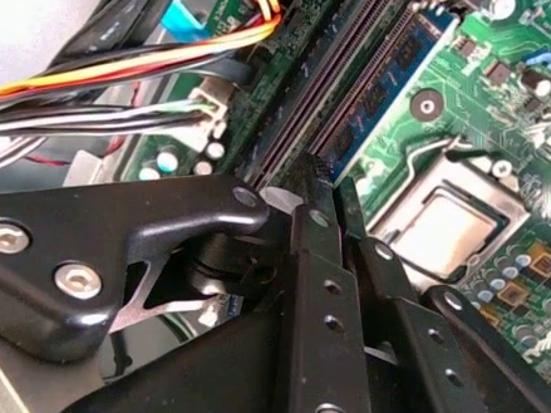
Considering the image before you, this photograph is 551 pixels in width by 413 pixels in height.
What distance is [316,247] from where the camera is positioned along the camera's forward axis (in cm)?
11.3

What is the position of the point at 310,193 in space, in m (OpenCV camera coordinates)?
(0.010, -0.003, 0.141)

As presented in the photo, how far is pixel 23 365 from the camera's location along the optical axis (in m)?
0.070

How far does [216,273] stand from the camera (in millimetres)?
115

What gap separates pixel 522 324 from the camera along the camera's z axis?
225 mm

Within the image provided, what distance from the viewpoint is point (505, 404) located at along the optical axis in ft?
0.309

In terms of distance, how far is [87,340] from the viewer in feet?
0.235

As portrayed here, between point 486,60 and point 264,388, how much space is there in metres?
0.143

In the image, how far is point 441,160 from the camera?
0.603 ft

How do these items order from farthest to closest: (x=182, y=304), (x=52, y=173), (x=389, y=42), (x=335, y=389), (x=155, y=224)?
(x=52, y=173), (x=389, y=42), (x=182, y=304), (x=155, y=224), (x=335, y=389)

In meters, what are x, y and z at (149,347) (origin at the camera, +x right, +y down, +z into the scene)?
(-0.064, 0.072, 0.253)

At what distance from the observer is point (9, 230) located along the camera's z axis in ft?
0.251

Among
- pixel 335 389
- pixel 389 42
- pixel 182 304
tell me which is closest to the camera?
pixel 335 389

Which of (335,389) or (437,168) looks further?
(437,168)

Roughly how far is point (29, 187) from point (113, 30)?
12.0cm

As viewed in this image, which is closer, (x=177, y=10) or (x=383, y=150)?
(x=177, y=10)

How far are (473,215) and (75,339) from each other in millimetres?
163

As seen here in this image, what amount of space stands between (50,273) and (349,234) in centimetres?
8.0

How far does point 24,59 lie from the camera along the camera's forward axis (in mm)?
190

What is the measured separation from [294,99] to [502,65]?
72 mm

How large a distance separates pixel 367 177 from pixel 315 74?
51 mm

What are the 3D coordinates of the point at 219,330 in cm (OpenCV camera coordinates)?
(-0.9, 2.1, 8.3)

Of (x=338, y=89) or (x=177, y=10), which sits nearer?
(x=177, y=10)
